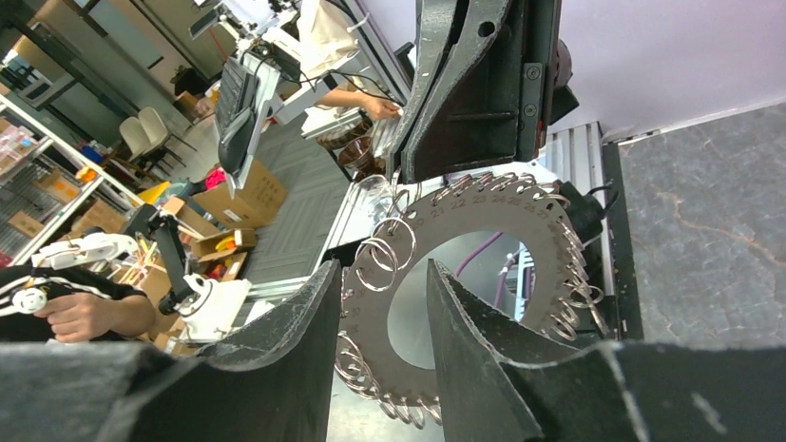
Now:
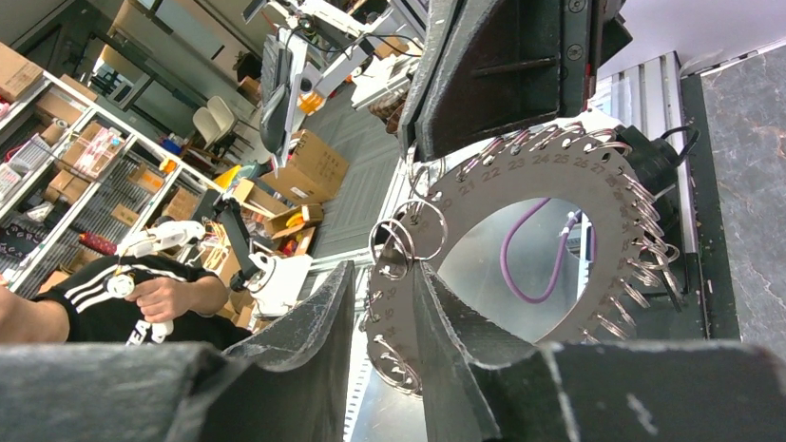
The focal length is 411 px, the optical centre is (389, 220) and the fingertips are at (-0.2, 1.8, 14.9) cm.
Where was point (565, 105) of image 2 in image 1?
[520, 152]
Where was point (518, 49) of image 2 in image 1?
[485, 103]
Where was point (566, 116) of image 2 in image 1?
[521, 161]
